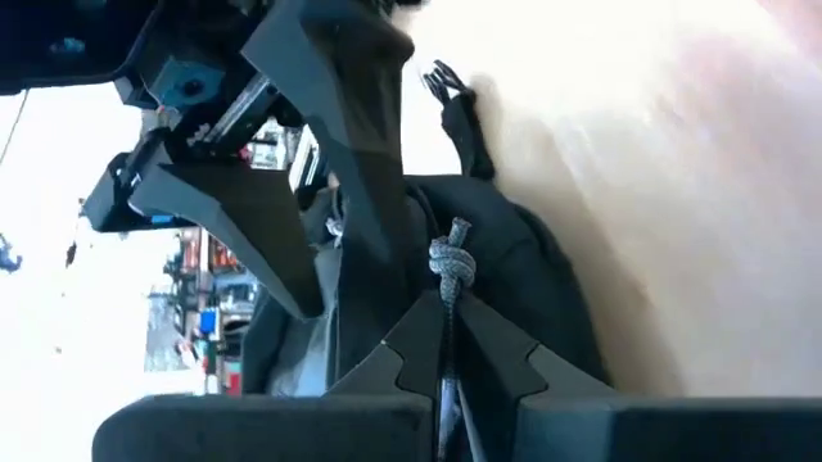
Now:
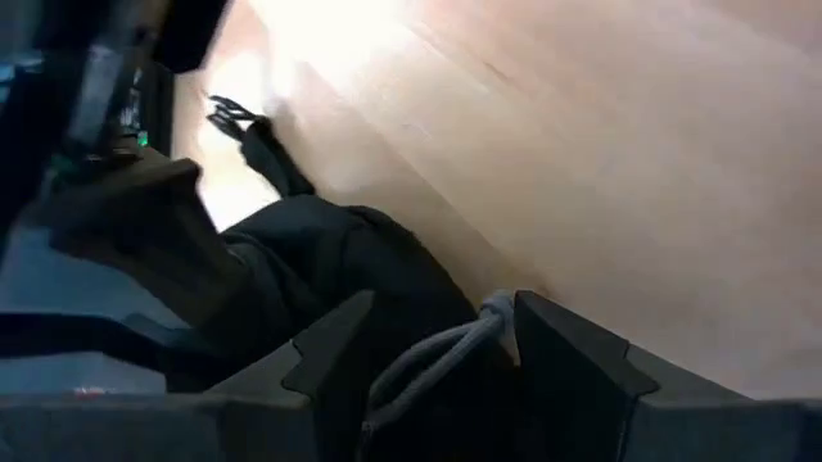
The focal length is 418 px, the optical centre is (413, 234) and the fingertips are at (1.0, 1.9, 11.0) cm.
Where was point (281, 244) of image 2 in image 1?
[447, 216]
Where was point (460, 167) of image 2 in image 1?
[614, 188]
